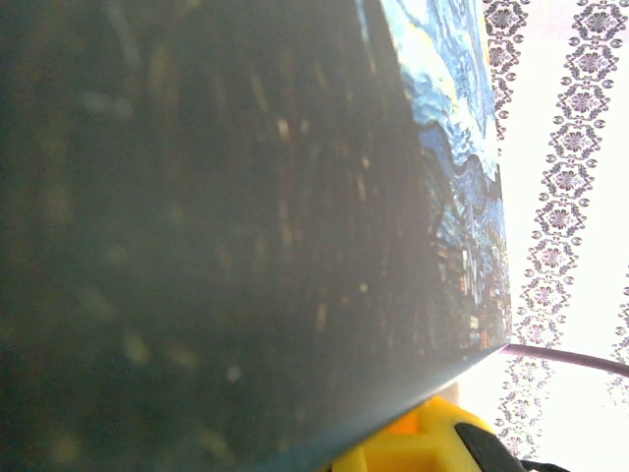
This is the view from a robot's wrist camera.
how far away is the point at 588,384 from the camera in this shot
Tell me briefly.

About 57.4 cm from the camera.

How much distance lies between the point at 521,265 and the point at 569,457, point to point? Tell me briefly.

Looks like 29.7 cm.

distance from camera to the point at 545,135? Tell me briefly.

Maybe 59.1 cm.

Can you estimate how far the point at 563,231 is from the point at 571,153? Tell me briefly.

Roughly 11.9 cm in a straight line.

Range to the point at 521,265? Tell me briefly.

Close to 59.6 cm.

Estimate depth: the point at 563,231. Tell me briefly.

It's about 58.3 cm away.

